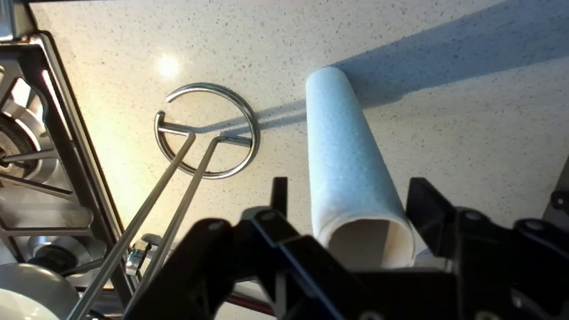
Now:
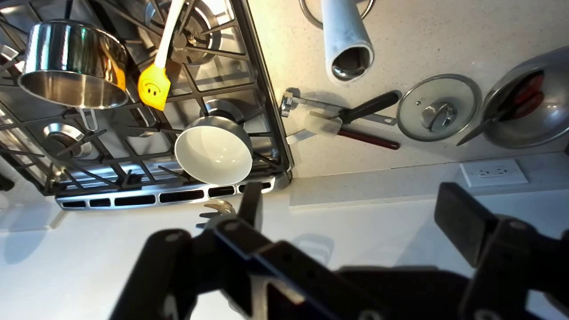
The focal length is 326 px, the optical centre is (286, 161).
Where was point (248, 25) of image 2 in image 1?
[82, 154]
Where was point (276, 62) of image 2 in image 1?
[128, 202]
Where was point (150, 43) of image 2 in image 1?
out of view
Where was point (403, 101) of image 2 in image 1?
hidden
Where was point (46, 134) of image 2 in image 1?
out of view
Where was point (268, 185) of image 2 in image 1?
out of view
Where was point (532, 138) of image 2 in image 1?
out of view
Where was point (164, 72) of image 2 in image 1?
out of view
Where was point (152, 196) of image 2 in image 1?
out of view
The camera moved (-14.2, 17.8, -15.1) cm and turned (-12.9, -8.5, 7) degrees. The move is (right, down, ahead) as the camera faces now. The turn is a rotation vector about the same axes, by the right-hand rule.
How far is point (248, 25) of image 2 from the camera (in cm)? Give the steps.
Same point in image 1: (82, 154)
Lens distortion: small
Without the rotation = (82, 154) rotated by (12.9, 8.5, -7) degrees = (137, 104)
Parallax in x = 137 − 248 = -111 px
Pixels from centre = 137 − 286 = -149 px
Depth = (focal length × move right − pixels from centre × move ahead) ÷ parallax = (326 × (-14.2) − (-149) × (-15.1)) ÷ (-111) = (-4629.2 − 2249.9) ÷ (-111) = -6879.1 ÷ (-111) = 62.0 cm
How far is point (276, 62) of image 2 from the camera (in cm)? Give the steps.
Same point in image 1: (128, 202)
Lens distortion: small
Without the rotation = (128, 202) rotated by (12.9, 8.5, -7) degrees = (187, 143)
Parallax in x = 187 − 276 = -89 px
Pixels from centre = 187 − 286 = -99 px
Depth = (focal length × move right − pixels from centre × move ahead) ÷ parallax = (326 × (-14.2) − (-99) × (-15.1)) ÷ (-89) = (-4629.2 − 1494.9) ÷ (-89) = -6124.1 ÷ (-89) = 68.8 cm
